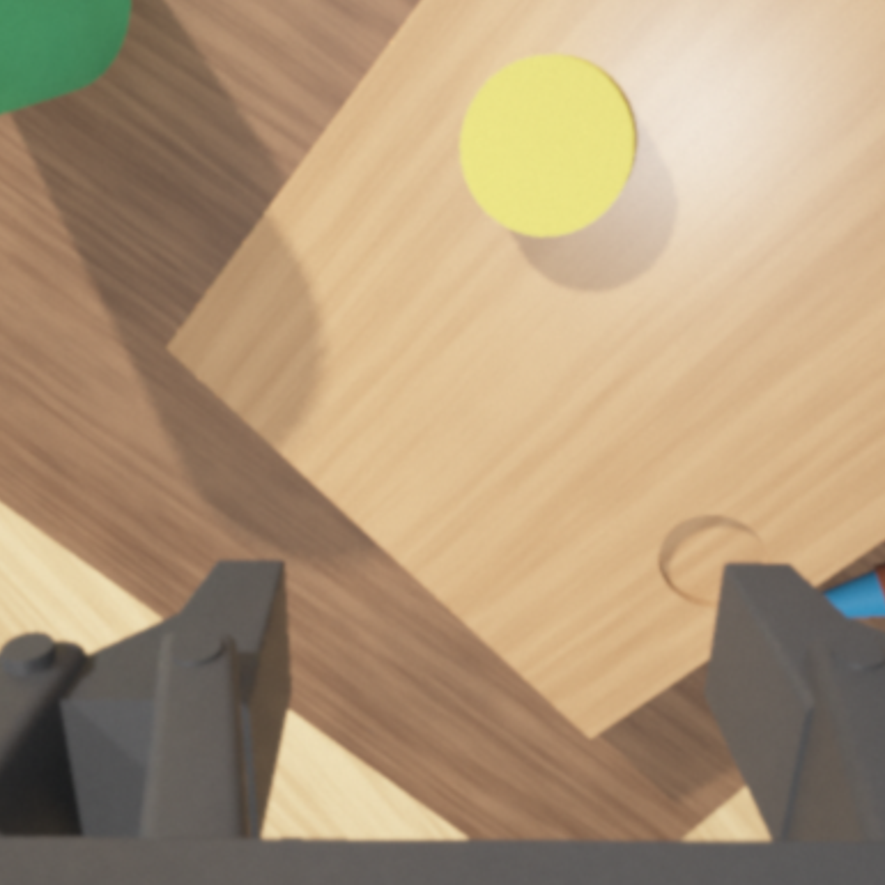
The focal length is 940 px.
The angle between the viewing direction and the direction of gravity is 27°.
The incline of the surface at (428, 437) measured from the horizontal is 0°.
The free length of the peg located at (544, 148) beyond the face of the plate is 0.012 metres.
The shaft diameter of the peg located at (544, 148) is 0.040 metres.
